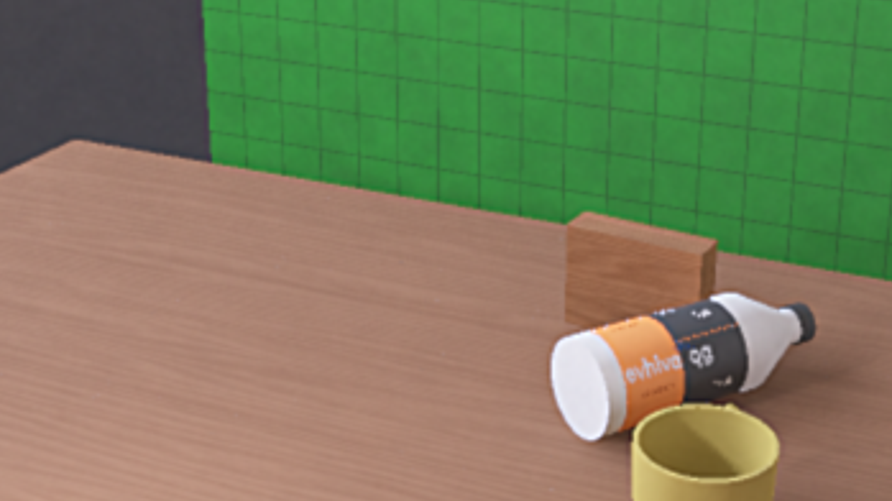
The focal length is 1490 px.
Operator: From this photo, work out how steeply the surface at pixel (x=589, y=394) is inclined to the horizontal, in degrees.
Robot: 90
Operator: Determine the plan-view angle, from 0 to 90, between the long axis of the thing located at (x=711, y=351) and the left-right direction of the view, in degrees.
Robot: 28
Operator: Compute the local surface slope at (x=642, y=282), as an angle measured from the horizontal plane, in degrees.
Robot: 90
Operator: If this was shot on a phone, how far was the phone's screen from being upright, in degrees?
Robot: 24
